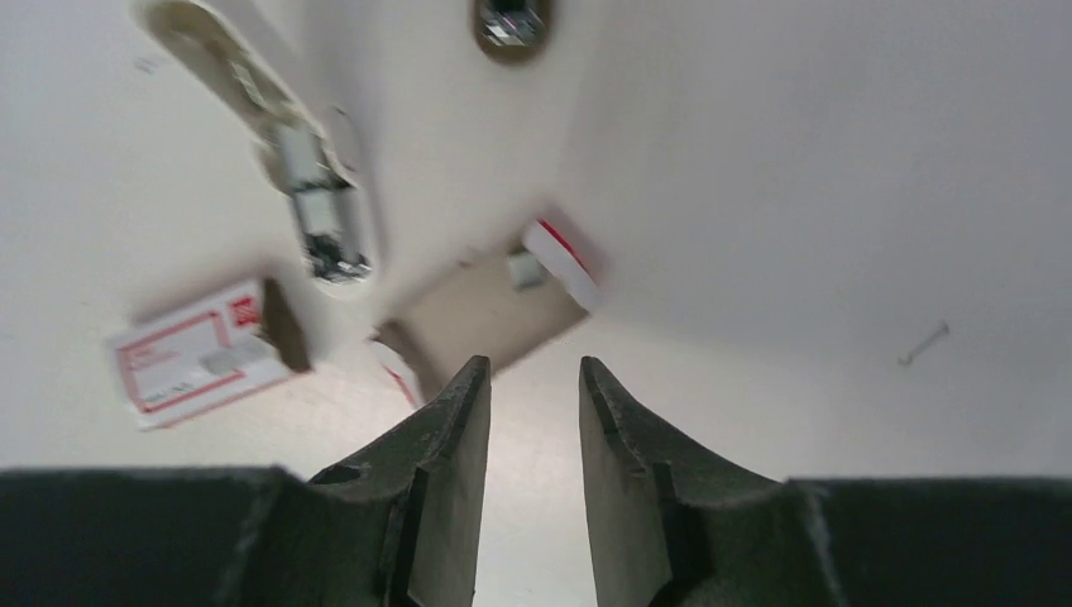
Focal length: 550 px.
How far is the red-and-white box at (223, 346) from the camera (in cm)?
20.0
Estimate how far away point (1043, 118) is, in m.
0.178
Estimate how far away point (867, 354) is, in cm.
19.5
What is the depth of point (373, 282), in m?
0.202
